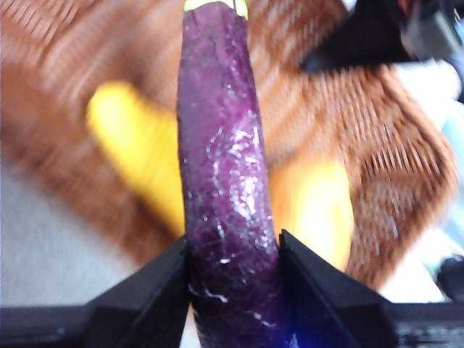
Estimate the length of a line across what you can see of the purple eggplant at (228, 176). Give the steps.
Physical size ~ 2.8 cm
Opposite edges: (182, 183), (266, 172)
Size in pixels = sqrt((266 - 182)**2 + (183 - 172)**2) = 85 px
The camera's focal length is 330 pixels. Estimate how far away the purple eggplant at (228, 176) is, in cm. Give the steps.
Depth = focal length * physical size / size in pixels = 330 * 2.8 / 85 = 10.9 cm
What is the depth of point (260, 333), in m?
0.10
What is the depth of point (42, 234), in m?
0.31
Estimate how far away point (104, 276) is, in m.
0.32
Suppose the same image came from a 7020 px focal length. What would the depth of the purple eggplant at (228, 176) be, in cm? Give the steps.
Depth = focal length * physical size / size in pixels = 7020 * 2.8 / 85 = 231.2 cm
